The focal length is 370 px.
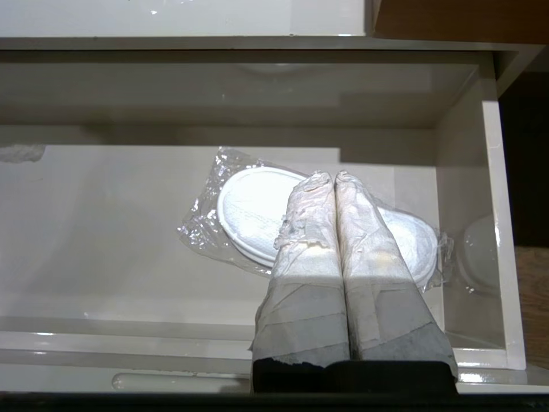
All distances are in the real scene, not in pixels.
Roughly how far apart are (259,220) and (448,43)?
0.276 metres

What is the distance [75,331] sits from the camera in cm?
46.3

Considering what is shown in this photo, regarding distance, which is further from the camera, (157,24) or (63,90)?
(63,90)

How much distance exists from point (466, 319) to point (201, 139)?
0.410m

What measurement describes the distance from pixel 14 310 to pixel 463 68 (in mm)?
608

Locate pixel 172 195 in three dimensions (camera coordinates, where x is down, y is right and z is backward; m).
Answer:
(-0.013, -0.138, -0.517)

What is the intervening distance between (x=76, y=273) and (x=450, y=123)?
0.515 meters

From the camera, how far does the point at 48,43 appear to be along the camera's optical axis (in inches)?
14.19

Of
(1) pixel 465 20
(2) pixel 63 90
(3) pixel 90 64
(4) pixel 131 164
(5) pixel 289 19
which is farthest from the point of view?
(4) pixel 131 164

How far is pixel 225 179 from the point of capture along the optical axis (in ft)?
1.656

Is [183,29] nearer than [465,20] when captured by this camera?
No

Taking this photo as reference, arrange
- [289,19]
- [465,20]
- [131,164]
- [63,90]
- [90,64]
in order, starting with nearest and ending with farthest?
[465,20] → [289,19] → [90,64] → [63,90] → [131,164]

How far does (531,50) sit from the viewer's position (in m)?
0.308

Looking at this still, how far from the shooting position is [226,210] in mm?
472

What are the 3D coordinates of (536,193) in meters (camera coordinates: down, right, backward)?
(-0.031, 0.644, -0.848)

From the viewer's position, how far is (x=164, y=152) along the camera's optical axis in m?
0.536

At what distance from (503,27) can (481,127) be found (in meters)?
0.099

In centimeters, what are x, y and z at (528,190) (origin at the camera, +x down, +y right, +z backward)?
(-3.7, 62.3, -85.1)

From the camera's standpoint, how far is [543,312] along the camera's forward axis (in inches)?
30.67

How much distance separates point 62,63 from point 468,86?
0.422 metres

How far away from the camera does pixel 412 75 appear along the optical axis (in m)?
0.366

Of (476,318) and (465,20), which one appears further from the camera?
(476,318)

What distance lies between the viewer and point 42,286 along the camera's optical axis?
1.642 ft
